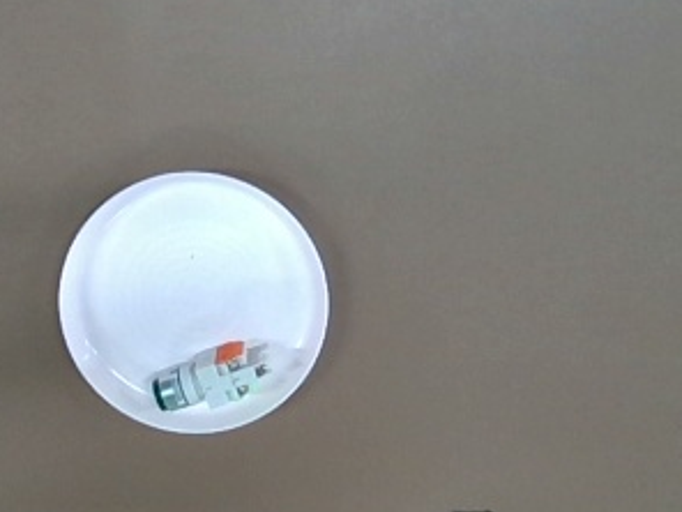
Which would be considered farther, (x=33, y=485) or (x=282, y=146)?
(x=33, y=485)

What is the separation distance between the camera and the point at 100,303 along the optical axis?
23.72 inches

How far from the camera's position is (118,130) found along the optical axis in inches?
23.32

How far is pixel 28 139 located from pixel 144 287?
128mm

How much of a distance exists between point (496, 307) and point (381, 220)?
4.03 inches

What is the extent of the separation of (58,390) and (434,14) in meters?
0.370

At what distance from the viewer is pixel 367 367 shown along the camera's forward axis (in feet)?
2.111

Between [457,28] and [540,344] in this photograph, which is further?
[540,344]

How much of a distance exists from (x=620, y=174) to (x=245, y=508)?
0.356 m

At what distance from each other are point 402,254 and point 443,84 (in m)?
0.120

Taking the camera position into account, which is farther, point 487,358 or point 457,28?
point 487,358

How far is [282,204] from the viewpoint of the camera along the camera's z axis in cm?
61.2

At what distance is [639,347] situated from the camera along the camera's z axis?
653 millimetres

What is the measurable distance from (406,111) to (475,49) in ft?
0.200

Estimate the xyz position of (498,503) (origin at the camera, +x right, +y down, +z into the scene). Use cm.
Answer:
(11.3, 17.9, 67.3)

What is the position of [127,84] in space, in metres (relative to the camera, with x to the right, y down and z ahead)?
(-0.144, -0.116, 0.586)

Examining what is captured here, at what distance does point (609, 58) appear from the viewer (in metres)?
0.606

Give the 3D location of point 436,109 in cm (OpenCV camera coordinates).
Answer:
(6.3, -9.9, 60.6)

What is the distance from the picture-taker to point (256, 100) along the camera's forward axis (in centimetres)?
59.5

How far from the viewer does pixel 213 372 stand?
0.608 meters

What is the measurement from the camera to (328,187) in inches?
24.10
